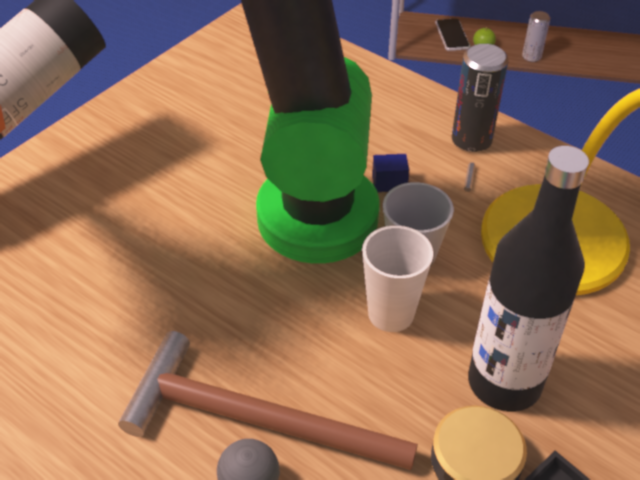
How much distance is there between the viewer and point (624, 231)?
1016 mm

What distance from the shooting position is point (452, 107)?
119.3cm

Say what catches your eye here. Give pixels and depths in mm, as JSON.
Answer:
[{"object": "can", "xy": [478, 446], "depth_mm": 810}, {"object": "bottle", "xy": [530, 292], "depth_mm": 741}]

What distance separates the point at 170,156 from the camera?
112.4cm

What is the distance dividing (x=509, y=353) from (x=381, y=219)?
0.959 ft

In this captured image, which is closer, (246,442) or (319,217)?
(246,442)

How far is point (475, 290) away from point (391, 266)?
4.24 inches

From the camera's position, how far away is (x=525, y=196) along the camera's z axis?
105.3 cm

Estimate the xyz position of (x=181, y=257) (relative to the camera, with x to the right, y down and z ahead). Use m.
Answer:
(-0.157, 0.020, 1.009)

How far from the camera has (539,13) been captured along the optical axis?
2.390m

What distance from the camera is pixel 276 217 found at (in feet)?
3.293

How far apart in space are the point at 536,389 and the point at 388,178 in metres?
0.328

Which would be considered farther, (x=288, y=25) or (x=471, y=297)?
(x=471, y=297)

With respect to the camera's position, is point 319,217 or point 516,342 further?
point 319,217

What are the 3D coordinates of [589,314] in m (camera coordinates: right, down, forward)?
(0.291, 0.080, 0.957)

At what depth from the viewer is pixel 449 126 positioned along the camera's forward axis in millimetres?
1167

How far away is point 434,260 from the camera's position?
1.002m

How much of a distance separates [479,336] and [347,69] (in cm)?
31.2
